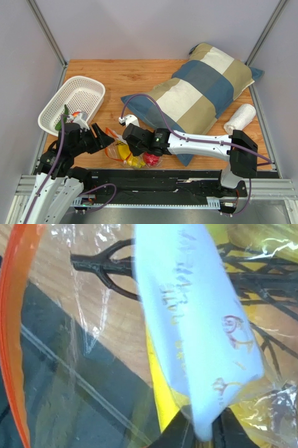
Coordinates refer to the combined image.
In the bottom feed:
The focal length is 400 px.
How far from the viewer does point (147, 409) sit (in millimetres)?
278

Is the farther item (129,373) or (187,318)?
(129,373)

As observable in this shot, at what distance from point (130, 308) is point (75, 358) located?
0.181 ft

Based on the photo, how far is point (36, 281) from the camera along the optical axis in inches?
11.47

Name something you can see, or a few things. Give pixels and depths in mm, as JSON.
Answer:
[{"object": "white label", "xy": [191, 315], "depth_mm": 109}]

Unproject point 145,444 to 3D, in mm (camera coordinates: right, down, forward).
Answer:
(-2, 77, 281)

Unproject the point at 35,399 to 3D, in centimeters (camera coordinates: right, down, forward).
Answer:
(-8.2, 4.7, 30.5)

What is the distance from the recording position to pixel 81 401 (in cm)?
29.4

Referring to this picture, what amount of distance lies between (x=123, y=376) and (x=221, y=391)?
0.579ft

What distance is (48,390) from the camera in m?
0.301

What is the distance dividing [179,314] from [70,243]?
190mm

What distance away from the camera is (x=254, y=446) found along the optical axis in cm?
9.8

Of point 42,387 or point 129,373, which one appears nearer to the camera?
point 129,373

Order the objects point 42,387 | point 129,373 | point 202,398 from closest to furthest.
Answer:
point 202,398
point 129,373
point 42,387

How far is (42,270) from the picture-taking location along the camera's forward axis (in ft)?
0.948

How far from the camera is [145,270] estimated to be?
111 millimetres

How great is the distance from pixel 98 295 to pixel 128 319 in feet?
0.086

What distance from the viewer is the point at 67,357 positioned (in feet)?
0.959
